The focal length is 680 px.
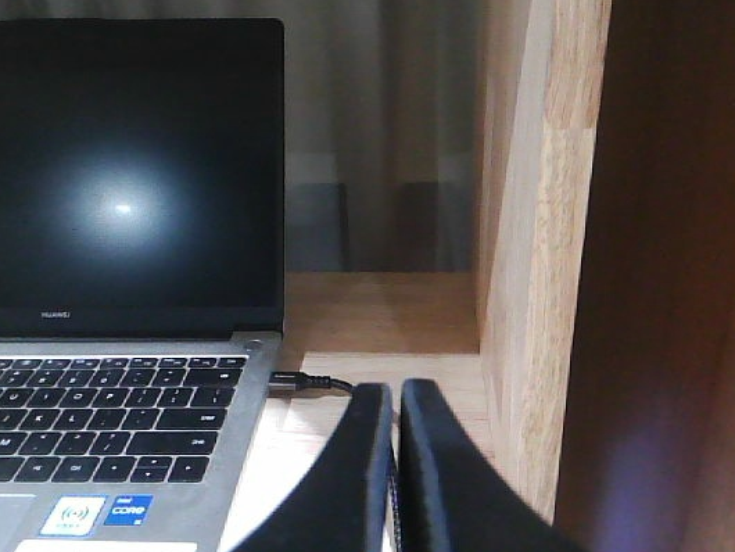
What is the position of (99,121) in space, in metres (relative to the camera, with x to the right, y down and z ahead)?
(-0.187, -0.108, 0.486)

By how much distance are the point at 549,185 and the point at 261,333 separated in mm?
285

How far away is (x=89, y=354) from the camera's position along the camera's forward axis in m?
0.465

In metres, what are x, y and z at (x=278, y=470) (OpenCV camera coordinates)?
(-0.048, 0.104, 0.373)

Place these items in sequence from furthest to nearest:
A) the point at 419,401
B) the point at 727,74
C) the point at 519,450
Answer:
the point at 727,74
the point at 519,450
the point at 419,401

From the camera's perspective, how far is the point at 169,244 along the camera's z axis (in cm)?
48.7

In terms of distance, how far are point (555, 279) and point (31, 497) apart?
0.911 feet

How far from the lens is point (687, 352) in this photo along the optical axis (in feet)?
1.510

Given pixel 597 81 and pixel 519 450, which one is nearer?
pixel 597 81

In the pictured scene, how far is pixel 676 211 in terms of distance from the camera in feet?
1.543

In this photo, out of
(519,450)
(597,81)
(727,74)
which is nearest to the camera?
(597,81)

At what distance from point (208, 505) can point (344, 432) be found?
26.7 cm

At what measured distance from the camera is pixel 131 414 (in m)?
0.404

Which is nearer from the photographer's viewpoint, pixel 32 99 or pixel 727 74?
pixel 727 74

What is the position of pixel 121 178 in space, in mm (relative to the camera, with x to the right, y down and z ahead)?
(-172, -69, 487)

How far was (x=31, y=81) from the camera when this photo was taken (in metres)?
0.486

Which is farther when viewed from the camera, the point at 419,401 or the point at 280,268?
the point at 280,268

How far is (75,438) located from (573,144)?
1.008 feet

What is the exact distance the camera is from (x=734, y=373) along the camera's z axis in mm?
400

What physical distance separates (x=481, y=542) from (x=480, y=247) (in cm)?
39.5

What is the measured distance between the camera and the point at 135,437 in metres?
0.384

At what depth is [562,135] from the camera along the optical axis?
23.5 cm

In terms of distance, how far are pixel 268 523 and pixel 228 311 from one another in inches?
16.45
